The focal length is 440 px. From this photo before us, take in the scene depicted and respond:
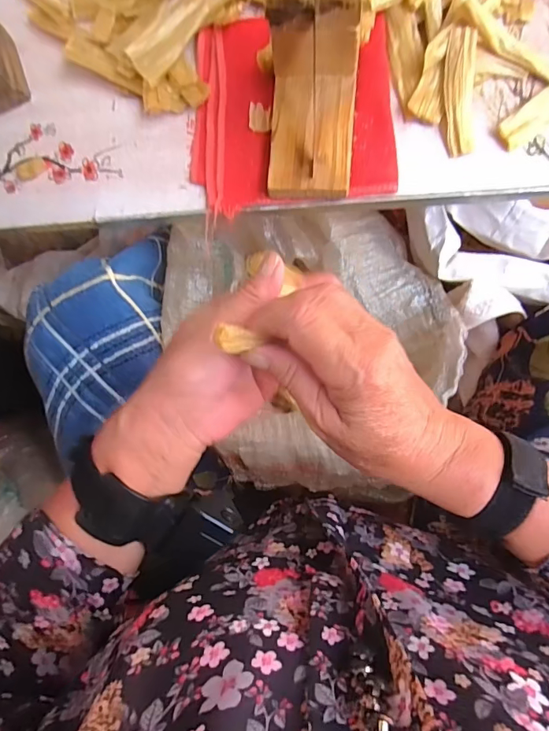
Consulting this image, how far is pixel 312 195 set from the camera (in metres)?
0.343

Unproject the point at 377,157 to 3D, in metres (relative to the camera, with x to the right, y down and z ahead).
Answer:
(0.079, -0.158, 0.348)

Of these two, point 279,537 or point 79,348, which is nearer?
point 279,537

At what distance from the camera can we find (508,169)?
340 millimetres

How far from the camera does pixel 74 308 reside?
382 mm

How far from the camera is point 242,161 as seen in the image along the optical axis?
36.3 centimetres

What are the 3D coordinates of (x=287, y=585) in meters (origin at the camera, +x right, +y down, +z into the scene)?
(0.007, 0.127, 0.247)

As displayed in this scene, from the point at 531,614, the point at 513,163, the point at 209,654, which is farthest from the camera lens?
the point at 513,163

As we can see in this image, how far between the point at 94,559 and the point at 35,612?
42 millimetres

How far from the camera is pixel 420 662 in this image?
0.194 m

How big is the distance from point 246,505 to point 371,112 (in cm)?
35.8

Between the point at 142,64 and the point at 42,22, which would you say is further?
the point at 42,22

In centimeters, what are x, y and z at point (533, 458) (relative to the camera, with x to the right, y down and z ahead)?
(14.3, 5.2, 23.7)

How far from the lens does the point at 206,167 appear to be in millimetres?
369

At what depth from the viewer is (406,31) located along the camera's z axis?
1.167 feet

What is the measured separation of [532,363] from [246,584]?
0.278m

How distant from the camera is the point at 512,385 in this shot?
362 mm

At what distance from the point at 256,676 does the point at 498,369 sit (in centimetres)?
32.5

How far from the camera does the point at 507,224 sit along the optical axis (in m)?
0.439

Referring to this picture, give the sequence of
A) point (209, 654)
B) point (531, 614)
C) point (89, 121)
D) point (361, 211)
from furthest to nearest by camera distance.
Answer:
point (361, 211), point (89, 121), point (531, 614), point (209, 654)

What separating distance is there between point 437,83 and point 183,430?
0.320m

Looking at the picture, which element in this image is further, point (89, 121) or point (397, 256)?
point (397, 256)

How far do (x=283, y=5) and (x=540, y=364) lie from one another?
1.013 ft
